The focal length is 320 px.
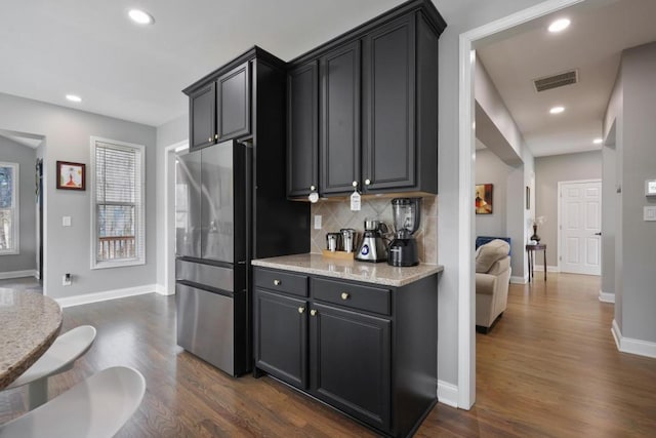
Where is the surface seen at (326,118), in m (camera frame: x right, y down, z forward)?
(-0.01, -0.74, 2.36)

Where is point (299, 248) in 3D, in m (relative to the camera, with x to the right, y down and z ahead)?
(-0.25, 0.26, 2.82)

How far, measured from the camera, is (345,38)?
220 centimetres

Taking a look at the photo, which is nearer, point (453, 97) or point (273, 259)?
point (453, 97)

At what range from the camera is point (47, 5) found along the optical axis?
2.32 m

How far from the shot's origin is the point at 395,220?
234cm

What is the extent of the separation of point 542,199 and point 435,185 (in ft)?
22.7

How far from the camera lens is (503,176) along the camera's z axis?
6.50 m

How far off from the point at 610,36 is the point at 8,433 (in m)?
4.34

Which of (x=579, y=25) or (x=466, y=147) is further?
(x=579, y=25)

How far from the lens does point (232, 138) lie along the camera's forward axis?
2.64 meters

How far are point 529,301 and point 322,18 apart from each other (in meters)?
4.64

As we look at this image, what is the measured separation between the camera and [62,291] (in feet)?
14.1

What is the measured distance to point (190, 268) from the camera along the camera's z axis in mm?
2799

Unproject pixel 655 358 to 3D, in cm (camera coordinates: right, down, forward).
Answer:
(283, 120, 277)

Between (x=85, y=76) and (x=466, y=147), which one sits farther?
(x=85, y=76)

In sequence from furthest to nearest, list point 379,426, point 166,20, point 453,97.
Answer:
point 166,20 > point 453,97 > point 379,426

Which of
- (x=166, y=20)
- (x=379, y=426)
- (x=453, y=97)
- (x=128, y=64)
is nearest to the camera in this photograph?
(x=379, y=426)

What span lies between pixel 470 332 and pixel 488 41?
1.84 m

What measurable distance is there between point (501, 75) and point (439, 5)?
1782 millimetres

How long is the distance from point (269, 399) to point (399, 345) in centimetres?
104

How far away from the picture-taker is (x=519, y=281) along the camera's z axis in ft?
19.8

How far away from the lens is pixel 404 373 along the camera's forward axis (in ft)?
5.72
